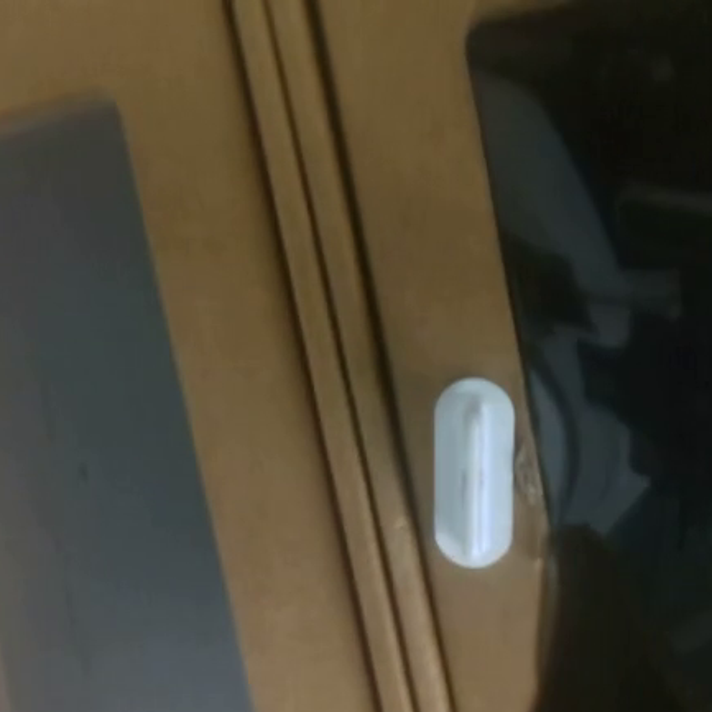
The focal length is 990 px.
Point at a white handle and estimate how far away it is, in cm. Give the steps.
Pixel: (474, 472)
Edges: (473, 379), (473, 568)
Apparent size = 568 - 379 = 189 px
Physical size ≈ 4.0 cm
Distance = focal length · physical size / apparent size = 990 · 4.0 / 189 = 21.0 cm
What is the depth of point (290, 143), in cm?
20.5
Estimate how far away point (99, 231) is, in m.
0.217
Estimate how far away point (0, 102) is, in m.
0.218
